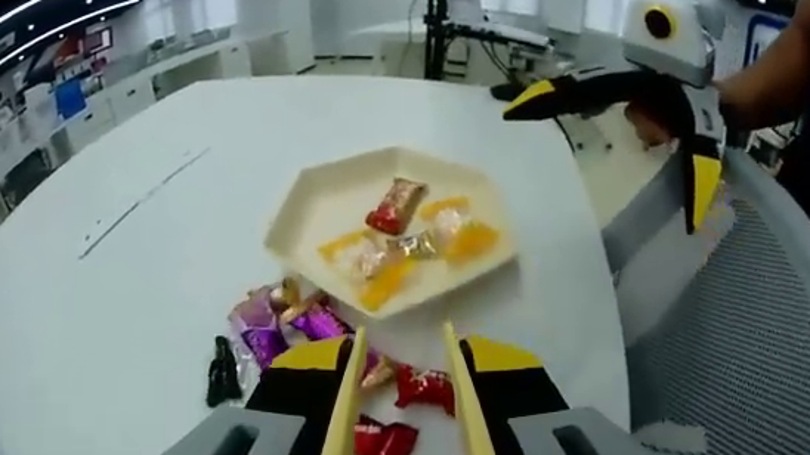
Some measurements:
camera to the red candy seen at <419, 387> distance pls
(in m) Its depth is about 0.162 metres.
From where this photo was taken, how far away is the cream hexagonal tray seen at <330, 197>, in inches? Depth: 12.9 inches.
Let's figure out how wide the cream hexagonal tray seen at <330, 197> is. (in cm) It's about 20.1 centimetres across.
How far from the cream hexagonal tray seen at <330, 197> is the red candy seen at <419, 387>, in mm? Close to 220 millimetres.
